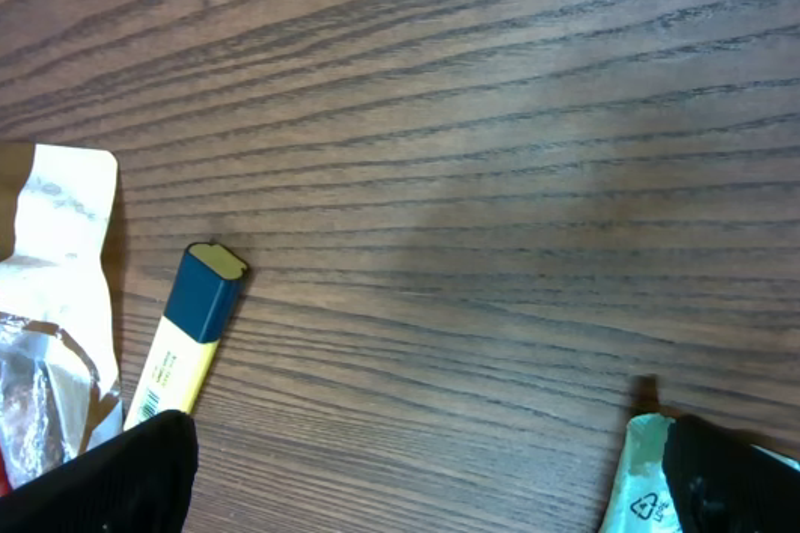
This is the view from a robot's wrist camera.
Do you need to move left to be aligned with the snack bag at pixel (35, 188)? Yes
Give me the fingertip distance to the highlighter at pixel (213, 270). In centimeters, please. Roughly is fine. Roughly 12 cm
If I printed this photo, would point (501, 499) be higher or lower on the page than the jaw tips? Lower
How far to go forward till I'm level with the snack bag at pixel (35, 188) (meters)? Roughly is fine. Roughly 0.13 m
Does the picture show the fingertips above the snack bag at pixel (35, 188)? No
